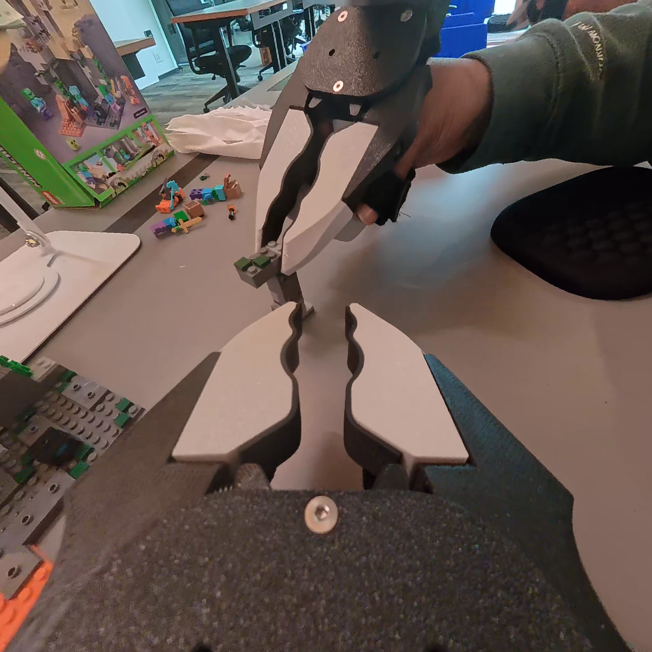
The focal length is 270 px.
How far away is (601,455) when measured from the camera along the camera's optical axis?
14.4 centimetres

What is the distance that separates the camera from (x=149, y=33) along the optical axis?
4.30m

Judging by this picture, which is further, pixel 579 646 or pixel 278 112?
pixel 278 112

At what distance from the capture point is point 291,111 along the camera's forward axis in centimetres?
16.8

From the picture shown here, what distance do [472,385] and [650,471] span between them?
0.09 m

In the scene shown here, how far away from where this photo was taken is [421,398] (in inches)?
3.05

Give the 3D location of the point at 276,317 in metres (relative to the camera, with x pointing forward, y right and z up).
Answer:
(0.112, -0.020, 0.004)

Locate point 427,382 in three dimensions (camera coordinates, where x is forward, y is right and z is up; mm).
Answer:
(83, 31, -17)

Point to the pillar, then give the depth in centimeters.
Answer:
[259, 268], 16.3 centimeters

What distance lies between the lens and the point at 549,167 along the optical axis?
32.2 cm

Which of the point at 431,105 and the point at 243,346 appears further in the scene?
the point at 431,105

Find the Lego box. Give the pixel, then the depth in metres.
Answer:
(70, 123), 0.348 metres

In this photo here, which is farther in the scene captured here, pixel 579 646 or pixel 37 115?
pixel 37 115

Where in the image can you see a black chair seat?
(582, 233)

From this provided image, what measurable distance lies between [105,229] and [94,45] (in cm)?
25.3

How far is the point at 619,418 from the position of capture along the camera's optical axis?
0.503ft

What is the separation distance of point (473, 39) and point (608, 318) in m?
0.46

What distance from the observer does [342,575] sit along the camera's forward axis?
0.04m

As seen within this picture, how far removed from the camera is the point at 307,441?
6.51 inches

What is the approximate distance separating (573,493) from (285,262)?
0.19 metres
